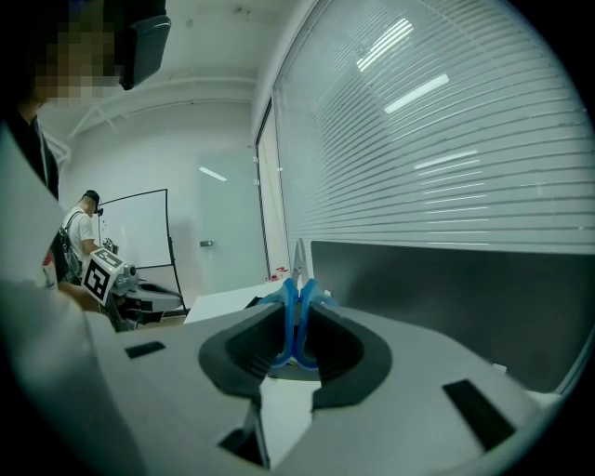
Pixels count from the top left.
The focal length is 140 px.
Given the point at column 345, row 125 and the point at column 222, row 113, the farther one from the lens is the point at column 222, row 113.
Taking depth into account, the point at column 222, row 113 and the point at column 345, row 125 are 94.8 inches apart.
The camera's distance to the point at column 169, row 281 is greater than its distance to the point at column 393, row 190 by 41.2 inches.
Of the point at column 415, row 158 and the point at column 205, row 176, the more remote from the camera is the point at column 205, row 176.
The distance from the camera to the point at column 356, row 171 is 15.2 inches.
